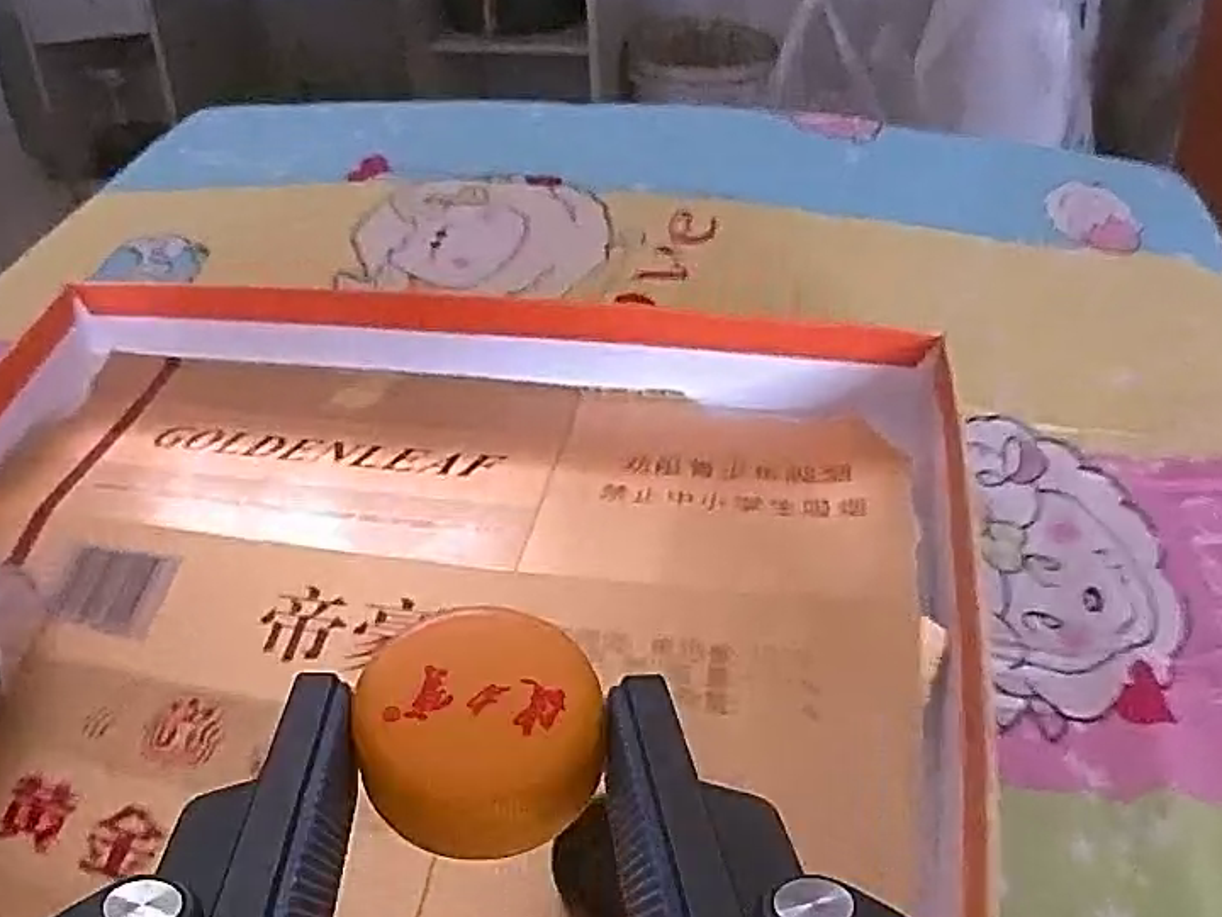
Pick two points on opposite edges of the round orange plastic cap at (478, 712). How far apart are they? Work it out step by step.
Physical size: about 3.0 cm
Opposite edges: (478, 608), (478, 861)
Size in the image = 861 - 608 = 253 px
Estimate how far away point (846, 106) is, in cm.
124.5
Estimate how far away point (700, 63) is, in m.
1.790
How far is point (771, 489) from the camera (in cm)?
28.1
